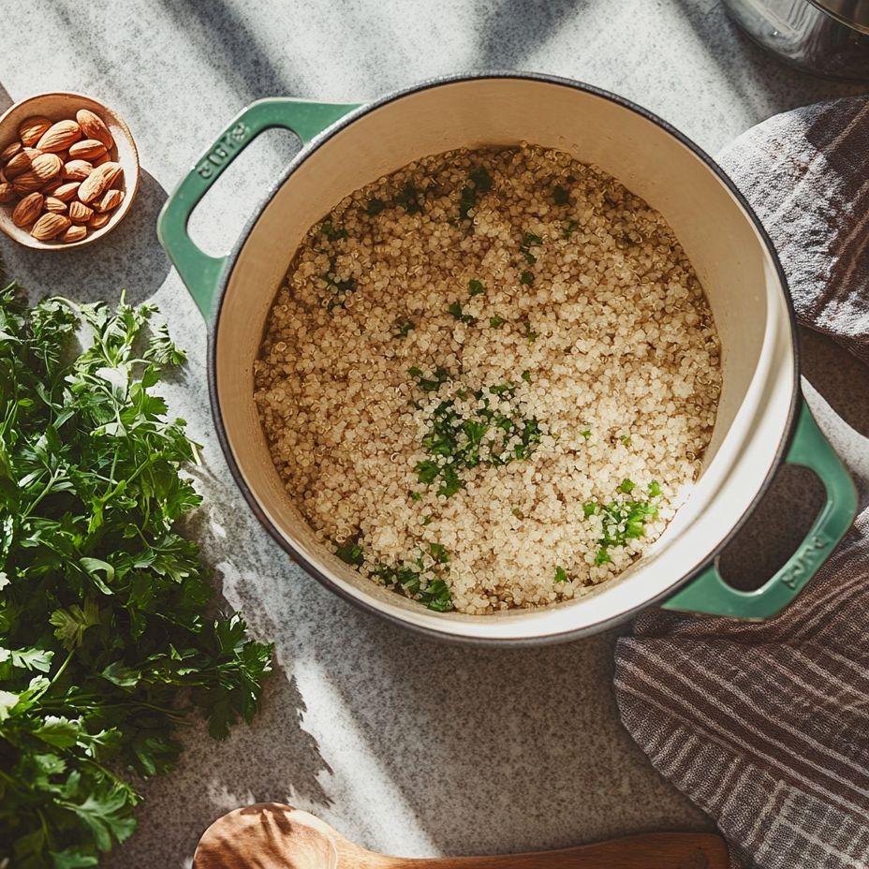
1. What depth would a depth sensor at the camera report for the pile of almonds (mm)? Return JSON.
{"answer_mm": 703}
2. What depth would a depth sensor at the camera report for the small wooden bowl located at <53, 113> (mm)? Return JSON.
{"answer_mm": 710}
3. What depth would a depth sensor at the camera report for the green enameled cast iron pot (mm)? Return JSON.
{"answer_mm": 661}
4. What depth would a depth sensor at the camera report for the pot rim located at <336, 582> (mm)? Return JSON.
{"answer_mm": 602}
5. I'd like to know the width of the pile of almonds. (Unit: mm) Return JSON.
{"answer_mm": 63}
